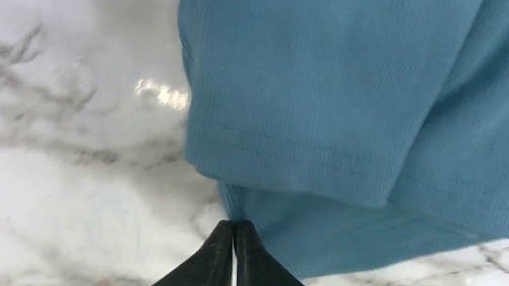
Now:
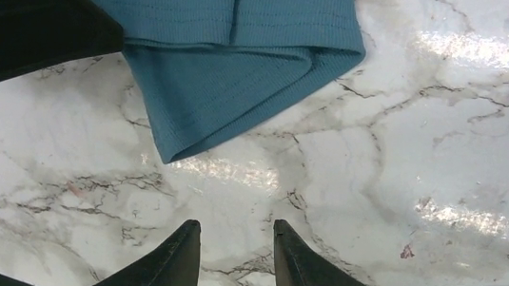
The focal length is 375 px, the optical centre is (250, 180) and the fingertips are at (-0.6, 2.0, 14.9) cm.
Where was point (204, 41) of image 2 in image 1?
[360, 202]
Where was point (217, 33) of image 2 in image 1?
[378, 196]
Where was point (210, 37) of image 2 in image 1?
[369, 200]
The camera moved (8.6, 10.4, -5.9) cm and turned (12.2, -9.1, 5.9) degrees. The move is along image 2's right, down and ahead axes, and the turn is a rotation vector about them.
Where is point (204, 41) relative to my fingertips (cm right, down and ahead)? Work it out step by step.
Match in image 1: (360, 202)
Lens distortion: small
Without the rotation = (360, 202) rotated by (-12.2, 9.1, -5.9) degrees = (440, 272)
Parallax in x = 440 - 204 = 236 px
Pixels from centre = 440 - 250 = 190 px
Depth = (focal length * move right - pixels from centre * move ahead) / parallax = (375 * 8.6 - 190 * (-5.9)) / 236 = (3225 - (-1121)) / 236 = 4346 / 236 = 18.4 cm
Right of the camera = (x - centre x) * depth / focal length = (204 - 250) * 18.4 / 375 = -2.3 cm
Down from the camera = (y - centre y) * depth / focal length = (41 - 180) * 18.4 / 375 = -6.8 cm
From the fingertips = (right, down, depth) - fingertips = (-2.3, -6.8, 18.4) - (-0.6, 2.0, 14.9) = (-1.7, -8.8, 3.5) cm
Would the fingertips close on that exact spot? no
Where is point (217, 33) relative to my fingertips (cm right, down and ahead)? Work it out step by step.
Match in image 1: (378, 196)
Lens distortion: small
Without the rotation = (378, 196) rotated by (-12.2, 9.1, -5.9) degrees = (460, 264)
Parallax in x = 460 - 217 = 243 px
Pixels from centre = 460 - 250 = 210 px
Depth = (focal length * move right - pixels from centre * move ahead) / parallax = (375 * 8.6 - 210 * (-5.9)) / 243 = (3225 - (-1239)) / 243 = 4464 / 243 = 18.4 cm
Right of the camera = (x - centre x) * depth / focal length = (217 - 250) * 18.4 / 375 = -1.6 cm
Down from the camera = (y - centre y) * depth / focal length = (33 - 180) * 18.4 / 375 = -7.2 cm
From the fingertips = (right, down, depth) - fingertips = (-1.6, -7.2, 18.4) - (-0.6, 2.0, 14.9) = (-1.0, -9.2, 3.5) cm
Would the fingertips close on that exact spot? no
